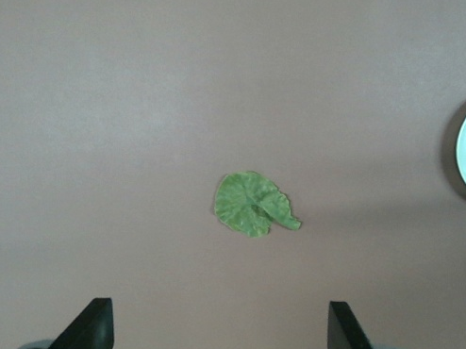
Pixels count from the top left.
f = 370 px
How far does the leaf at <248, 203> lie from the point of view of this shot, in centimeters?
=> 60.4 centimeters
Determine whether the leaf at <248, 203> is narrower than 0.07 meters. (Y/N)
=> N
